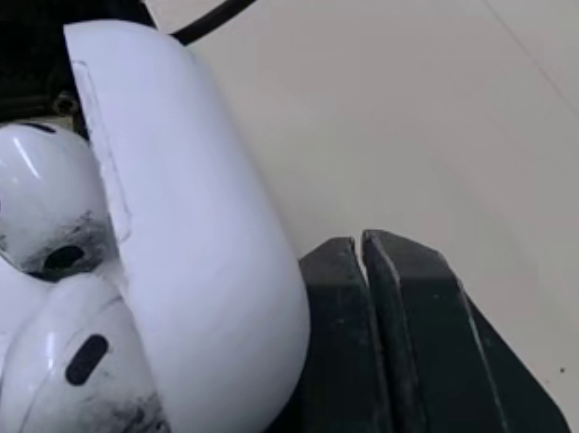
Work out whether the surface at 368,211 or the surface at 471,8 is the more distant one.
The surface at 471,8 is more distant.
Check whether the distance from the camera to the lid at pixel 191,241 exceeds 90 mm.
No.
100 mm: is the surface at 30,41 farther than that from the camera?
Yes.
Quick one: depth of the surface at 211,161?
66 mm.
